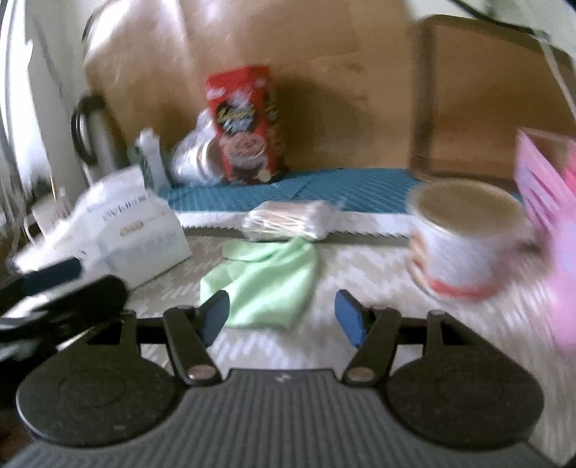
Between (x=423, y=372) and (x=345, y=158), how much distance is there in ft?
1.38

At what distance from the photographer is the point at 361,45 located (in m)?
0.32

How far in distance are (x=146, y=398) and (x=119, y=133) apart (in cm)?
59.3

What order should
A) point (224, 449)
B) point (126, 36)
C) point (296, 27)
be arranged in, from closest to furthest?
point (224, 449) < point (296, 27) < point (126, 36)

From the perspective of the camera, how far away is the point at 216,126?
0.36m

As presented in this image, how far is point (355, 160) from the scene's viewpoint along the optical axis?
1.407 feet

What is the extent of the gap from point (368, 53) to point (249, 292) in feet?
1.25

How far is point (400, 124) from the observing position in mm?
371

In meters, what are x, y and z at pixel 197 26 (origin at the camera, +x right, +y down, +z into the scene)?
(-0.158, -0.377, 0.363)

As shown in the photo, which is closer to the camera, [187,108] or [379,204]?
[379,204]

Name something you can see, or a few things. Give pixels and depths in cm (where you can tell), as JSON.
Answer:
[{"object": "pink box", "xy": [543, 179]}, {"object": "bagged packet", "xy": [288, 219], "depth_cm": 20.4}, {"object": "round tin", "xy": [464, 237], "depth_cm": 10.9}, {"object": "green cloth", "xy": [263, 284], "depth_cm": 16.4}, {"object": "counter", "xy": [360, 259], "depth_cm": 17.6}]

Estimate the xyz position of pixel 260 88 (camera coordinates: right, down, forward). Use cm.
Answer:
(-3.2, -19.8, 32.9)

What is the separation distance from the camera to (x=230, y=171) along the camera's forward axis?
0.40 m

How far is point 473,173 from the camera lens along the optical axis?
10.77 inches

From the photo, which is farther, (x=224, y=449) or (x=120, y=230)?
(x=120, y=230)

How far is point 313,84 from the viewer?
1.253 ft

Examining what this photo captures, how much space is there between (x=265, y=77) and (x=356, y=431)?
0.40 meters

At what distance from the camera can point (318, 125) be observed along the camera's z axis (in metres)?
0.42
